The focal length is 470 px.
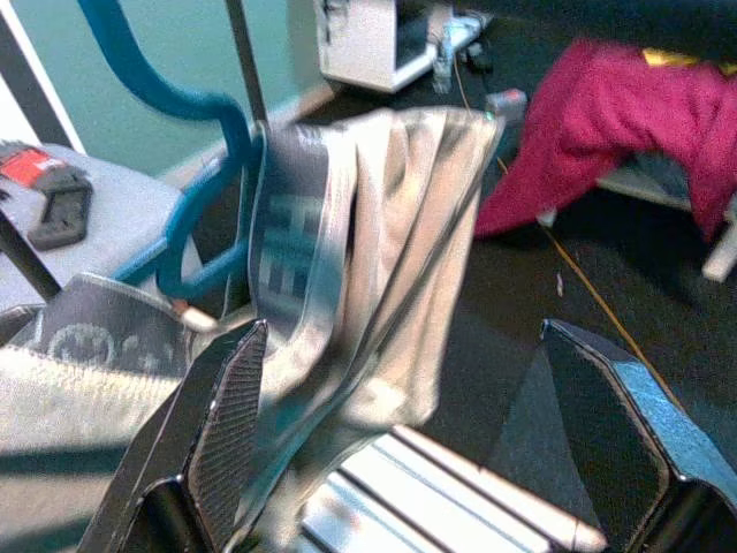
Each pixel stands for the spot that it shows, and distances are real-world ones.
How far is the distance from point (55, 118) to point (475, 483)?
1.251 meters

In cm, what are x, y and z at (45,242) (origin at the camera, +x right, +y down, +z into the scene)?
(-57.7, -4.7, 84.1)

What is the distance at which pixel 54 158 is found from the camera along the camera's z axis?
3.350ft

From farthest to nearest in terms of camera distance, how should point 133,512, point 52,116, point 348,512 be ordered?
point 52,116, point 348,512, point 133,512

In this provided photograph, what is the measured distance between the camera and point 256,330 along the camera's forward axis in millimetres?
105

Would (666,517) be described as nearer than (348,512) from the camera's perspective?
Yes

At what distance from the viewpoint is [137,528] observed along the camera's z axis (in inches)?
2.46

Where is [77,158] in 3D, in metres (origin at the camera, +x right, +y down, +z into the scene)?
(-0.637, -0.243, 1.034)

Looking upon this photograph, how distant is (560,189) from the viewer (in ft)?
3.431

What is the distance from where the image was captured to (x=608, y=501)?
8.1 cm

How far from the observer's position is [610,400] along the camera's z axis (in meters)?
0.081

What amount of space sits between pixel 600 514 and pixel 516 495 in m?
0.840

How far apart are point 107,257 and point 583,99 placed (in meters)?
1.002

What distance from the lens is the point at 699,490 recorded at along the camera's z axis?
2.52 inches

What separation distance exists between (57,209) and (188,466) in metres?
0.989

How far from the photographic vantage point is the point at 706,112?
0.906 metres

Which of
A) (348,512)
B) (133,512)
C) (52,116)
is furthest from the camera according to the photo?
(52,116)

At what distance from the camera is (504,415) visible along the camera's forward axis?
918mm

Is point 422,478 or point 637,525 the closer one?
point 637,525

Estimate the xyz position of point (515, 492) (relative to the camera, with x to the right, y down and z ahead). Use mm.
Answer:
(264, 394, 818)

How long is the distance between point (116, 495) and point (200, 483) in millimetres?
11

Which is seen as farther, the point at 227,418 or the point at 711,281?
the point at 711,281
